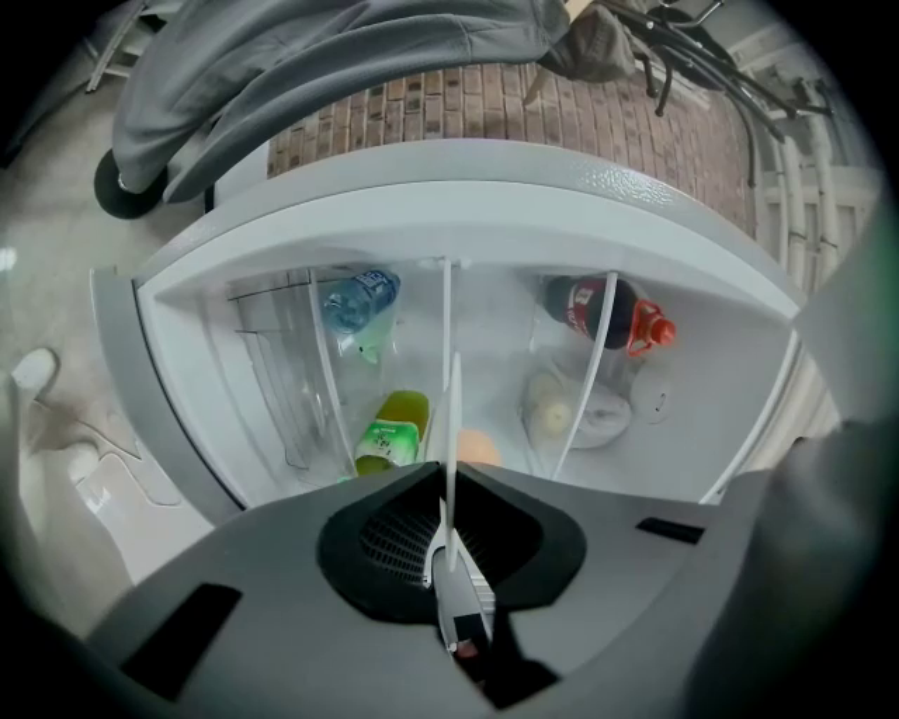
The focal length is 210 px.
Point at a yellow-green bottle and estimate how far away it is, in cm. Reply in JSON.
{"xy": [391, 438], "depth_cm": 36.5}
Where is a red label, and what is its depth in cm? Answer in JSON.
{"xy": [582, 292], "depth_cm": 28.6}
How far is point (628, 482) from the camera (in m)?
0.337
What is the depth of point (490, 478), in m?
0.085
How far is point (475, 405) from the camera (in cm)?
62.4
